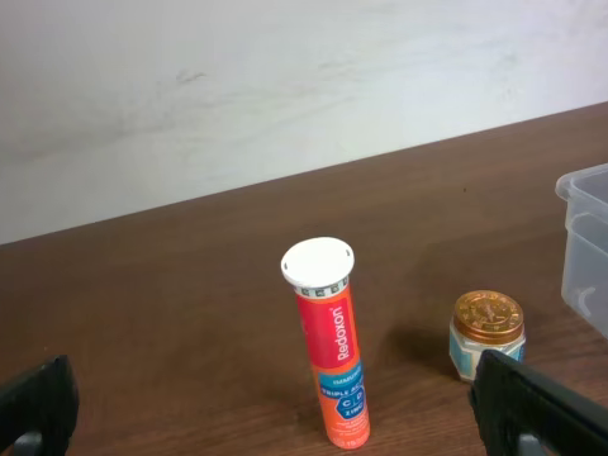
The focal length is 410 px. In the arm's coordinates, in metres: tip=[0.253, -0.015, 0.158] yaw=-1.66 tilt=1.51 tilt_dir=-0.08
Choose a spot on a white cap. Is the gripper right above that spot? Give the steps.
White cap: at (318, 261)
Going straight down, the gripper lands: below the picture
Gap right in the picture ≈ 0.012 m
Gap up in the picture ≈ 0.085 m
Picture right, in the arm's axes = (cos(yaw), sin(yaw)) = (cos(-1.66), sin(-1.66)) = (-0.089, -0.996)
Picture up, in the arm's axes = (-sin(yaw), cos(yaw)) = (0.996, -0.089)
Move = gap right * picture right + gap up * picture up = 0.012 * (-0.089, -0.996) + 0.085 * (0.996, -0.089) = (0.084, -0.020) m
Target = tip + move = (0.253, -0.015) + (0.084, -0.020) = (0.337, -0.035) m
Distance to move = sqrt(0.084^2 + (-0.020)^2) = 0.086 m
Lined up (within 0.02 m)? 0.086 >= 0.02, so no
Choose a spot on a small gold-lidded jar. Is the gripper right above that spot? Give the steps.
Small gold-lidded jar: at (487, 327)
Going straight down, the gripper lands: below the picture
Gap right in the picture ≈ 0.102 m
Gap up in the picture ≈ 0.115 m
Picture right, in the arm's axes = (cos(yaw), sin(yaw)) = (cos(-1.66), sin(-1.66)) = (-0.089, -0.996)
Picture up, in the arm's axes = (-sin(yaw), cos(yaw)) = (0.996, -0.089)
Move = gap right * picture right + gap up * picture up = 0.102 * (-0.089, -0.996) + 0.115 * (0.996, -0.089) = (0.105, -0.112) m
Target = tip + move = (0.253, -0.015) + (0.105, -0.112) = (0.358, -0.127) m
Distance to move = sqrt(0.105^2 + (-0.112)^2) = 0.154 m
Lined up (within 0.02 m)? 0.154 >= 0.02, so no
